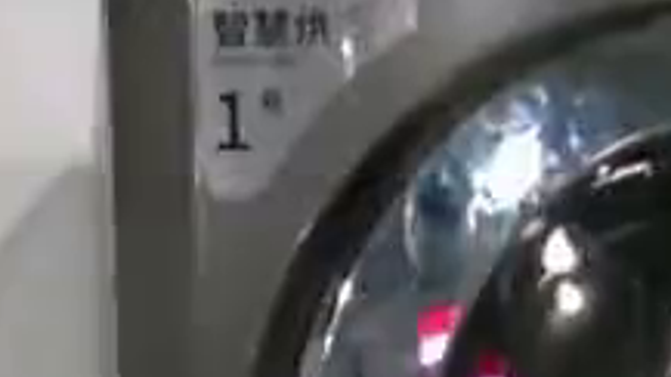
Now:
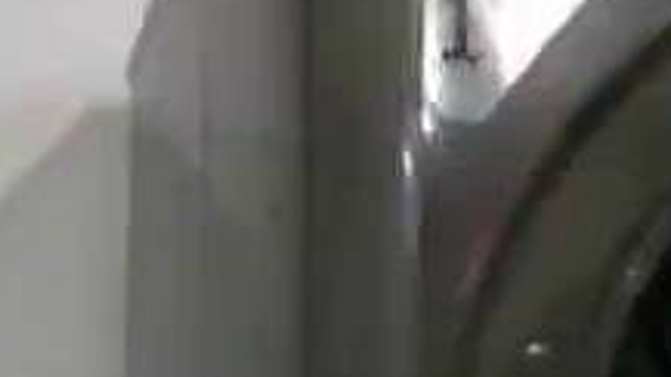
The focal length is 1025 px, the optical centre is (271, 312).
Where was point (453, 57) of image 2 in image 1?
[228, 148]
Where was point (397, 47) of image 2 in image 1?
[181, 145]
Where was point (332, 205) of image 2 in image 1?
[136, 279]
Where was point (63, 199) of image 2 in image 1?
[44, 250]
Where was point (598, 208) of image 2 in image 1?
[368, 264]
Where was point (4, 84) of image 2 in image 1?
out of view
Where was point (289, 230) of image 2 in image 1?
[107, 301]
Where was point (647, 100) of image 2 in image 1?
[407, 168]
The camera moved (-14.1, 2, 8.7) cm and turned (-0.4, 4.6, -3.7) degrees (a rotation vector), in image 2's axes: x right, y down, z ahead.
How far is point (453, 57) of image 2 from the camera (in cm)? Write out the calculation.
Match in image 1: (228, 148)
Lens distortion: small
Without the rotation = (228, 148) rotated by (0.4, -4.6, 3.7) degrees = (156, 134)
Shift in x = 156 - 453 = -297 px
Pixels from centre = 156 - 271 = -115 px
Depth = (focal length * move right - pixels from centre * move ahead) / shift = (1025 * (-14.1) - (-115) * 8.7) / (-297) = (-14452.5 - (-1000.5)) / (-297) = -13452 / (-297) = 45.3 cm
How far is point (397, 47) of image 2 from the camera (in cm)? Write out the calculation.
Match in image 1: (181, 145)
Lens distortion: small
Without the rotation = (181, 145) rotated by (0.4, -4.6, 3.7) degrees = (109, 128)
Shift in x = 109 - 397 = -288 px
Pixels from centre = 109 - 271 = -162 px
Depth = (focal length * move right - pixels from centre * move ahead) / shift = (1025 * (-14.1) - (-162) * 8.7) / (-288) = (-14452.5 - (-1409.4)) / (-288) = -13043.1 / (-288) = 45.3 cm
